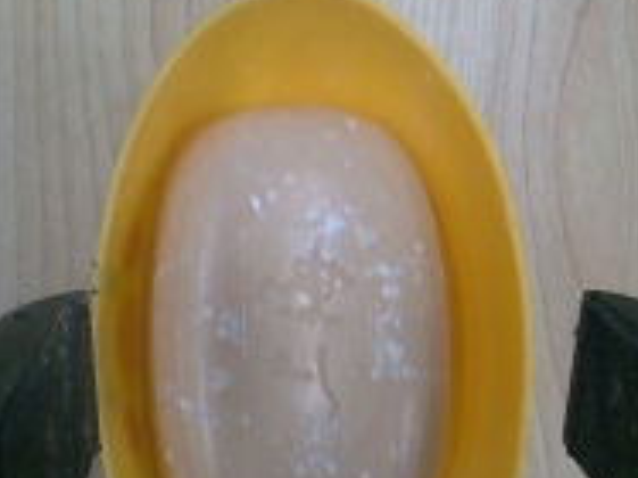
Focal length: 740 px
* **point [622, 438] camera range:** 8.7 cm
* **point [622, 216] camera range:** 19.7 cm
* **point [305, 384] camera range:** 13.0 cm
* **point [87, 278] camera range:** 18.1 cm
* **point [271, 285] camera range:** 13.2 cm
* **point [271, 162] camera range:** 13.6 cm
